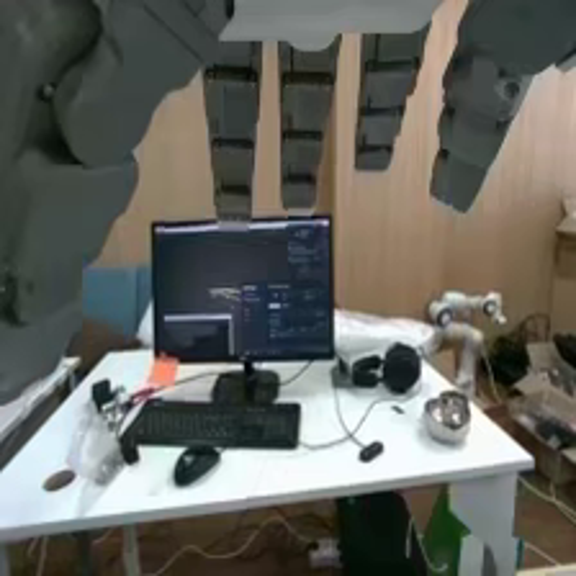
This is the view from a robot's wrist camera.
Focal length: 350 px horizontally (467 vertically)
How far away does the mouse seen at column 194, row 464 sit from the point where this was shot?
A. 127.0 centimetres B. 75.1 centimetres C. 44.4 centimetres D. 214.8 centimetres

B. 75.1 centimetres

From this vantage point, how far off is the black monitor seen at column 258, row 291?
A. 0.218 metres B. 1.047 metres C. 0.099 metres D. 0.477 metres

B. 1.047 metres

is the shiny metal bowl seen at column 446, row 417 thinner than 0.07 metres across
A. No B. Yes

A. No

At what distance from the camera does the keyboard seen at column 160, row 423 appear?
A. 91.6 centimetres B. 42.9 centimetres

A. 91.6 centimetres

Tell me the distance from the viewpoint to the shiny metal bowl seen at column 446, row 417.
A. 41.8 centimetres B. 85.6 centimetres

B. 85.6 centimetres

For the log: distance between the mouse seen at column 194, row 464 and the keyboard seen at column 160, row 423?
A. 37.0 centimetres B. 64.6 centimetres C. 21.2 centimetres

C. 21.2 centimetres

